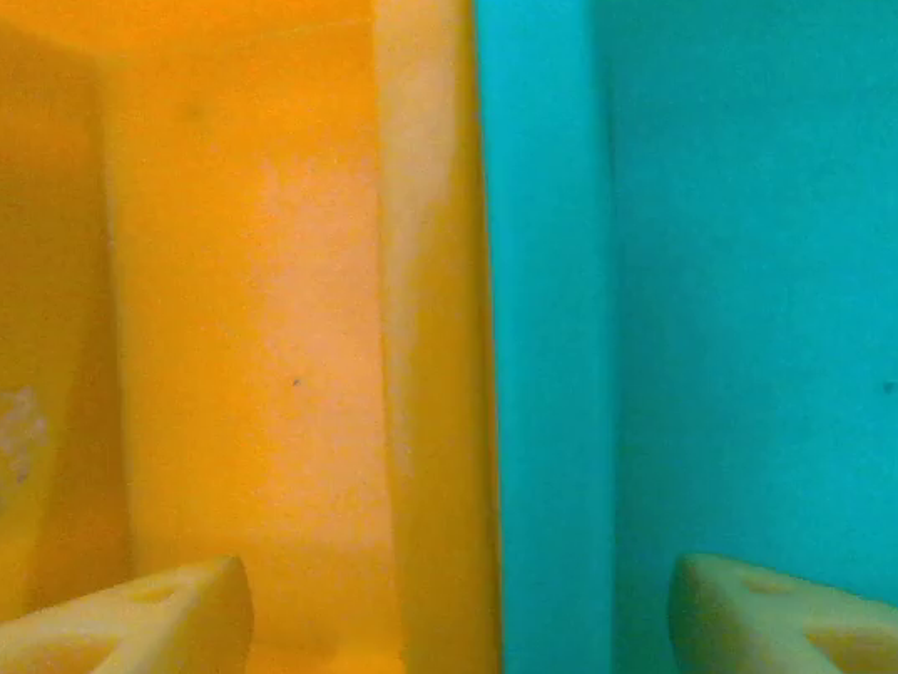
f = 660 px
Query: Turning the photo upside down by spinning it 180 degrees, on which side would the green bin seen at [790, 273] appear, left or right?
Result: left
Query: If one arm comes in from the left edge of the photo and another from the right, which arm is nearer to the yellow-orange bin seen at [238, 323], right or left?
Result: left
